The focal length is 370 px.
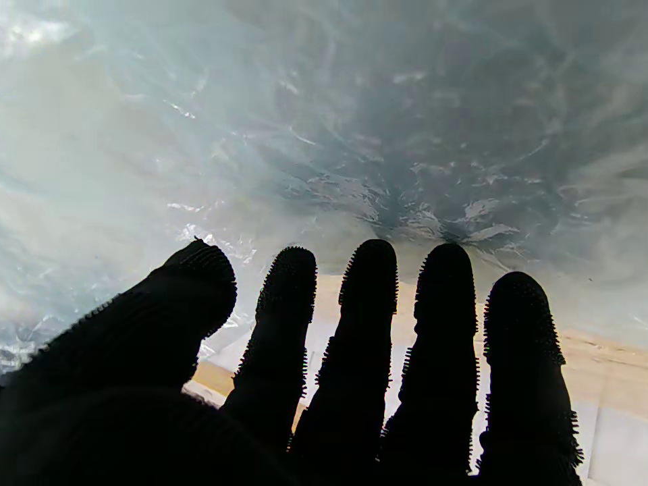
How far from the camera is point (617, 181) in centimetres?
7.4

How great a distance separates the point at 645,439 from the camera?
31.6cm

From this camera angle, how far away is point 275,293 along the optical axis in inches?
4.98

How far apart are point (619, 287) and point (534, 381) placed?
0.05 m

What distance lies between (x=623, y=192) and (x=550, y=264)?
45mm

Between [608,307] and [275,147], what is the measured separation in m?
0.13

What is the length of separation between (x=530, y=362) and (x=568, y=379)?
0.24 m

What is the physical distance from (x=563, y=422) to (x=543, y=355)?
0.02 meters

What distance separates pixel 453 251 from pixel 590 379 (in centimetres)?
22.0

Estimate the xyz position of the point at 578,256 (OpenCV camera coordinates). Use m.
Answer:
(0.075, 0.004, 0.106)

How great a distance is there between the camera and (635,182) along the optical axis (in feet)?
0.24

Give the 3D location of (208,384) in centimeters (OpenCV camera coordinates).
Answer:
(-20.1, 24.8, 64.1)

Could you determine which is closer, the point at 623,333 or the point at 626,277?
the point at 626,277

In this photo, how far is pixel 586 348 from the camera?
18.4cm

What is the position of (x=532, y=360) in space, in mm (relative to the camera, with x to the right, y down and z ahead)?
(57, 32, 98)

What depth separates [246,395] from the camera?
10.8 cm

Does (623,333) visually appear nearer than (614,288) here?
No

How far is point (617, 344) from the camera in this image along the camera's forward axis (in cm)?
16.2

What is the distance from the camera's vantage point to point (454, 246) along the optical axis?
0.12 m

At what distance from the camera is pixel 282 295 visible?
0.13 meters
